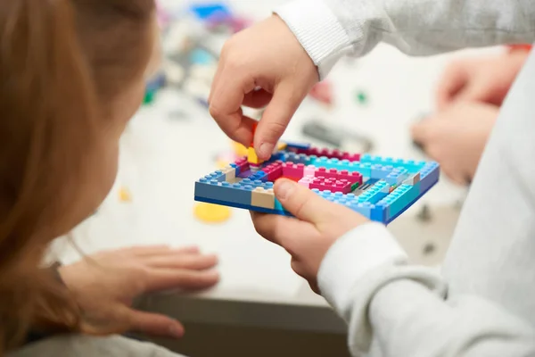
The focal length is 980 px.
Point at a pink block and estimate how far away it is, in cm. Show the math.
Position in the image: (331, 185)
Opposite edges: (310, 183), (350, 186)
Size in pixels = √((350 − 310)² + (186 − 183)²) = 40 px
Physical size ≈ 2.9 cm
Distance from the camera = focal length × physical size ÷ size in pixels = 980 × 2.9 ÷ 40 = 71.0 cm
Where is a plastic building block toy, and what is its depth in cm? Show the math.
Position in the image: (324, 178)
Opposite edges: (197, 180), (438, 180)
Size in pixels = 438 − 197 = 241 px
Physical size ≈ 17.4 cm
Distance from the camera = focal length × physical size ÷ size in pixels = 980 × 17.4 ÷ 241 = 70.8 cm
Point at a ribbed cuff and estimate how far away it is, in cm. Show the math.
Position in the image: (356, 261)
Opposite edges: (322, 294), (388, 231)
Size in pixels = √((388 − 322)² + (294 − 231)²) = 91 px
Physical size ≈ 6.0 cm
Distance from the camera = focal length × physical size ÷ size in pixels = 980 × 6.0 ÷ 91 = 64.6 cm
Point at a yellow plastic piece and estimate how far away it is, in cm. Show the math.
Position in the image: (211, 212)
Opposite edges: (193, 211), (230, 214)
Size in pixels = √((230 − 193)² + (214 − 211)²) = 37 px
Physical size ≈ 3.3 cm
Distance from the camera = focal length × physical size ÷ size in pixels = 980 × 3.3 ÷ 37 = 87.4 cm
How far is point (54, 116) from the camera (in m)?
0.592
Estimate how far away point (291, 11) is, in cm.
75.7
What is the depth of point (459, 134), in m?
0.941
